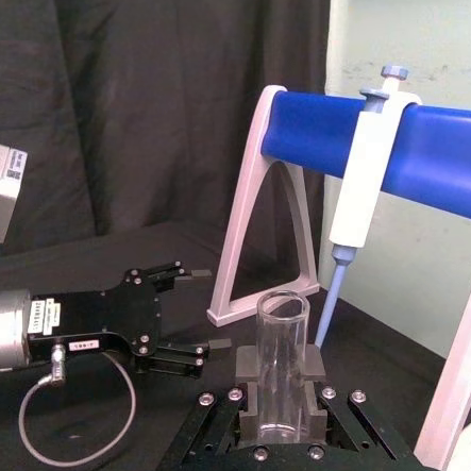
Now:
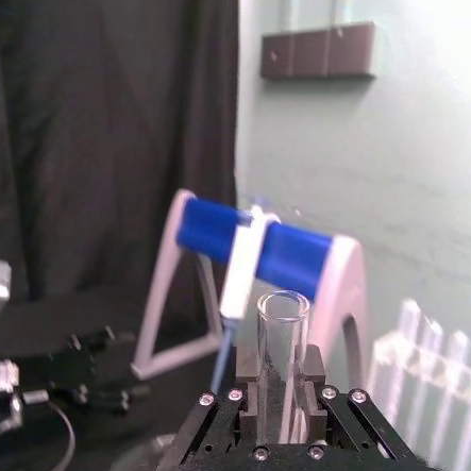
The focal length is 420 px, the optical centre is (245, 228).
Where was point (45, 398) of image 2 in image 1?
[96, 347]
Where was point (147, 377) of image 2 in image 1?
[225, 324]
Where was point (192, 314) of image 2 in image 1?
[275, 255]
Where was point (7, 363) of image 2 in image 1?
[49, 300]
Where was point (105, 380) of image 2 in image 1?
[173, 327]
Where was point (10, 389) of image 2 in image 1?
[48, 333]
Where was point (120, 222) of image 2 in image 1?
[192, 148]
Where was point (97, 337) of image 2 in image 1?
[163, 273]
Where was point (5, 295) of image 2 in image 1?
[17, 195]
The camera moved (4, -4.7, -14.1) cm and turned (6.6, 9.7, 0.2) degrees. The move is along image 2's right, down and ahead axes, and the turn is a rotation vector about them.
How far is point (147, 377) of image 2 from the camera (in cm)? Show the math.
Same point in image 1: (225, 324)
Lens distortion: small
With the camera's turn undone = (225, 324) rotated by (-6.6, -9.7, -0.2) degrees = (151, 380)
Disparity in x = 151 - 147 = 4 px, too small to triangulate
Depth ≈ 62.1 cm
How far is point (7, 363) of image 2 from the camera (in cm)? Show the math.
Same point in image 1: (49, 300)
Lens distortion: small
With the camera's turn undone = (49, 300) rotated by (-6.6, -9.7, -0.2) degrees = (-53, 362)
Disparity in x = -53 - 7 = -60 px
Pixels from centre = -53 - 245 = -298 px
Depth = (focal length · move right - pixels from centre · move ahead) / disparity = (420 · 4 - (-298) · (-14.1)) / (-60) = (1680 - 4201.8) / (-60) = -2521.8 / (-60) = 42.0 cm
